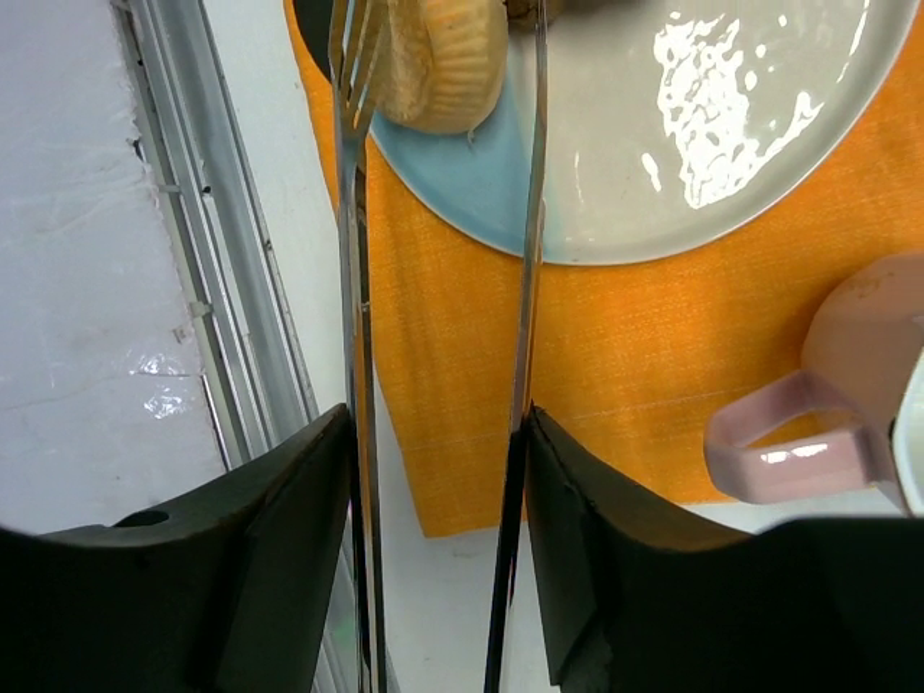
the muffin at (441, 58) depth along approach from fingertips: 11.2 centimetres
